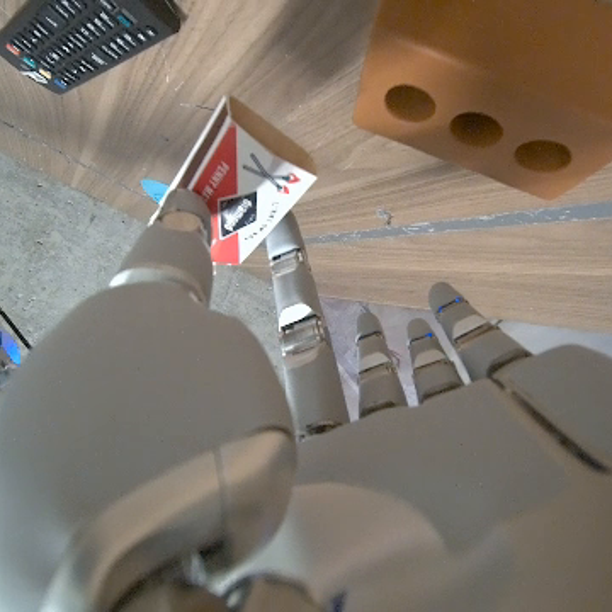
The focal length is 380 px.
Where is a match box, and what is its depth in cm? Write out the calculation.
Location: (235, 179)
Endpoints: (192, 149), (278, 224)
Apparent span = sqrt((278 - 192)^2 + (224 - 149)^2) = 114 px
True span: about 3.7 cm
Depth = focal length * true span / apparent span = 380 * 3.7 / 114 = 12.3 cm
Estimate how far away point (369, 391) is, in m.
0.142
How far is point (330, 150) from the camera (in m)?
0.279
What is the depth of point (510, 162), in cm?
16.0
